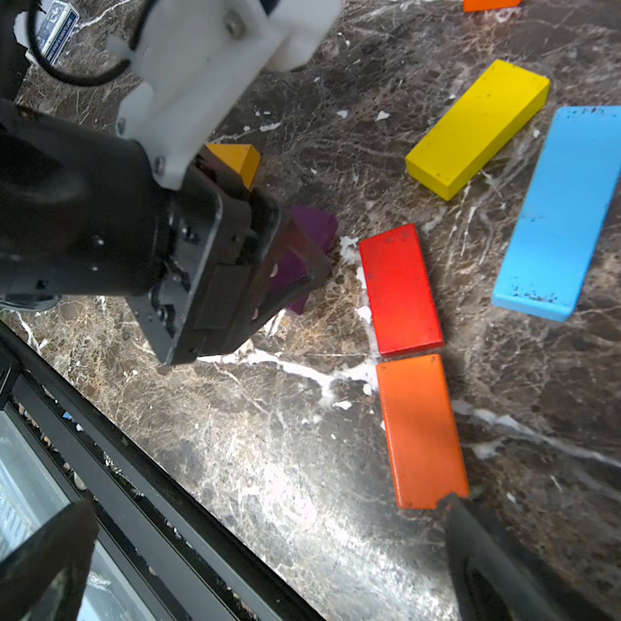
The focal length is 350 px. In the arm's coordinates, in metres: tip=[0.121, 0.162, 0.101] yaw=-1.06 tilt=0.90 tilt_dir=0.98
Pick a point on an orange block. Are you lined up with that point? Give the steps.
Orange block: at (422, 430)
Spot straight below the gripper: (361, 482)
Error right in the image ≈ 0.033 m
Error up in the image ≈ 0.023 m
Image right, in the arm's axes = (cos(yaw), sin(yaw)) = (cos(-1.06), sin(-1.06)) = (0.489, -0.872)
Image up, in the arm's axes = (-sin(yaw), cos(yaw)) = (0.872, 0.489)
Move = error right × image right + error up × image up = 0.033 × (0.489, -0.872) + 0.023 × (0.872, 0.489) = (0.036, -0.018) m
Target = tip + move = (0.121, 0.162) + (0.036, -0.018) = (0.157, 0.144) m
Length of the move = √(0.036² + (-0.018)²) = 0.040 m
Lined up (within 0.02 m)? 0.040 ≥ 0.02, so no
